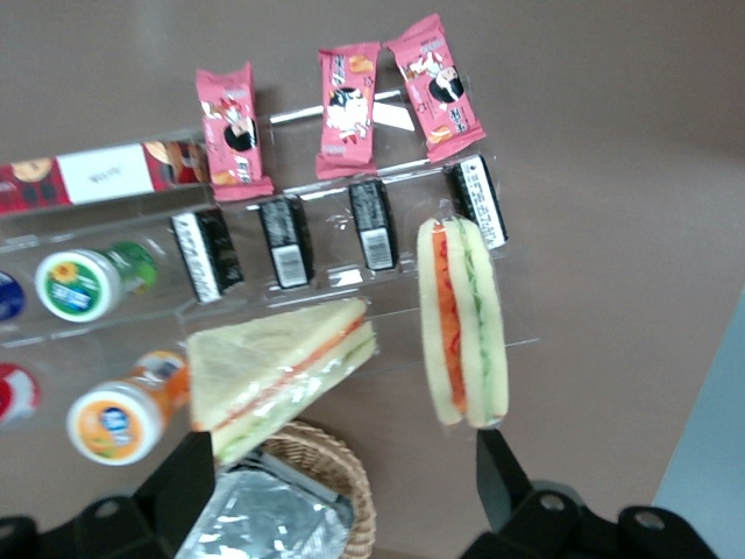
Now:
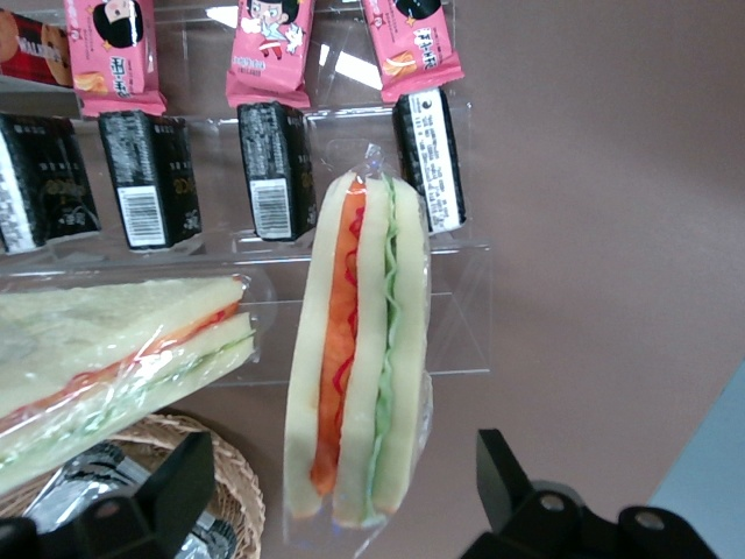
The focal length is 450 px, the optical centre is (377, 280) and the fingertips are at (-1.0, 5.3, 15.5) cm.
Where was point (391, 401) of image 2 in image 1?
[490, 354]
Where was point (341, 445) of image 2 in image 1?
[465, 383]
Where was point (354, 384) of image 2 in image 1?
[465, 347]
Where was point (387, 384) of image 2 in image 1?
[485, 345]
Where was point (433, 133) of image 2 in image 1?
[479, 184]
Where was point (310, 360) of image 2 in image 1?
[434, 338]
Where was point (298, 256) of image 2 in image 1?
[396, 278]
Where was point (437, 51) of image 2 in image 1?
[465, 122]
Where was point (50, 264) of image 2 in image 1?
[223, 307]
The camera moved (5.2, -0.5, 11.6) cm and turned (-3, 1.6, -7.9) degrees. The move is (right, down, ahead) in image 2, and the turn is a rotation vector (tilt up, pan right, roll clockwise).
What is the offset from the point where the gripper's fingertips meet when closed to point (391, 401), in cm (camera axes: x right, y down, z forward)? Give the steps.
In image 1: (490, 354)
Lens distortion: small
Without the rotation = (490, 354) rotated by (3, -1.6, 7.9) degrees = (466, 343)
Disparity in x = 466 - 391 = 75 px
Pixels from centre = 466 - 377 = 89 px
Depth = (focal length · move right - pixels from centre · move ahead) / disparity = (450 · 5.2 - 89 · 11.6) / 75 = (2340 - 1032.4) / 75 = 1307.6 / 75 = 17.4 cm
Right of the camera = (x - centre x) · depth / focal length = (391 - 377) · 17.4 / 450 = 0.5 cm
Down from the camera = (y - centre y) · depth / focal length = (401 - 280) · 17.4 / 450 = 4.7 cm
From the fingertips = (right, down, depth) - fingertips = (0.5, 4.7, 17.4) - (-1.0, 5.3, 15.5) = (1.5, -0.6, 1.9) cm
Between the fingers? no
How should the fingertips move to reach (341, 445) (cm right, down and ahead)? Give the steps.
In image 1: (465, 383)
Lens distortion: small
Without the rotation = (465, 383) rotated by (3, -1.6, 7.9) degrees = (438, 368)
Disparity in x = 438 - 341 = 97 px
Pixels from centre = 438 - 377 = 61 px
Depth = (focal length · move right - pixels from centre · move ahead) / disparity = (450 · 5.2 - 61 · 11.6) / 97 = (2340 - 707.6) / 97 = 1632.4 / 97 = 16.8 cm
Right of the camera = (x - centre x) · depth / focal length = (341 - 377) · 16.8 / 450 = -1.3 cm
Down from the camera = (y - centre y) · depth / focal length = (445 - 280) · 16.8 / 450 = 6.2 cm
From the fingertips = (right, down, depth) - fingertips = (-1.3, 6.2, 16.8) - (-1.0, 5.3, 15.5) = (-0.3, 0.9, 1.3) cm
Between the fingers? maybe
